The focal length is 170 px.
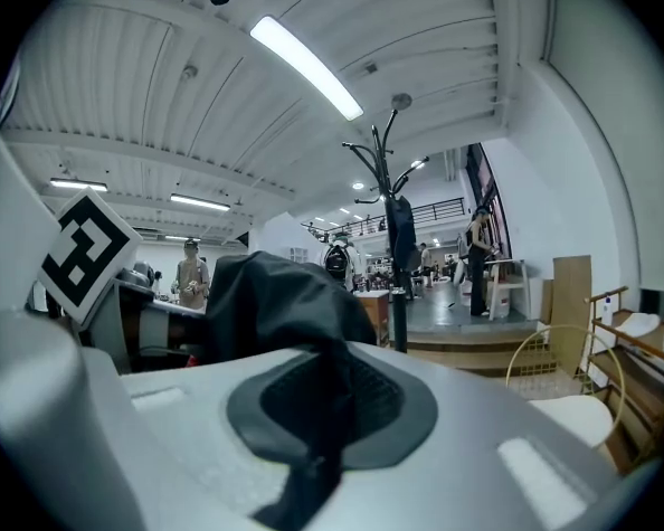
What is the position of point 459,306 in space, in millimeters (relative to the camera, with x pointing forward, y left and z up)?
(2430, -2182, -733)

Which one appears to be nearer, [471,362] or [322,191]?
[471,362]

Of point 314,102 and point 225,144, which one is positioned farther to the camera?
point 225,144

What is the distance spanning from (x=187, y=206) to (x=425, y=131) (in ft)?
15.60

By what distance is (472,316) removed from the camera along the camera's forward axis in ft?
6.18

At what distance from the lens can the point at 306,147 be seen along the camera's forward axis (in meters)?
2.08

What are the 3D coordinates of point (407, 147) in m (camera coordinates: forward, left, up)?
(1.974, -1.080, 1.703)

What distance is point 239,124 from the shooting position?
149.2cm

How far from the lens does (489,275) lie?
209.6 cm

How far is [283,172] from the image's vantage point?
2.65m

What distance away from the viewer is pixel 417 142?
187.4 centimetres

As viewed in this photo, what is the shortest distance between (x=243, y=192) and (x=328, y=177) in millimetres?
1796

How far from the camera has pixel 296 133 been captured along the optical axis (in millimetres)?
1799

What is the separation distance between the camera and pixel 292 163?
244.1cm

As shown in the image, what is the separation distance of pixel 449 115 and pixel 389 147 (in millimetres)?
961

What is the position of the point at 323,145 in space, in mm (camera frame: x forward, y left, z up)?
(2075, 130, 1697)

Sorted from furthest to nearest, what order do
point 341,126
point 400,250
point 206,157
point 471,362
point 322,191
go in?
1. point 322,191
2. point 206,157
3. point 341,126
4. point 471,362
5. point 400,250

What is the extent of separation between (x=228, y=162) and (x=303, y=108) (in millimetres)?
1495

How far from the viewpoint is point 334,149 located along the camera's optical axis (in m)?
2.16

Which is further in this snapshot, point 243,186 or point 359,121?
point 243,186

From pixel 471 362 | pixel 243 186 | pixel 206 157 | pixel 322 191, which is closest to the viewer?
pixel 471 362

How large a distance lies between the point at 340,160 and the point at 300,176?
0.82 m

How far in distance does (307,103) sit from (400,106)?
971 millimetres
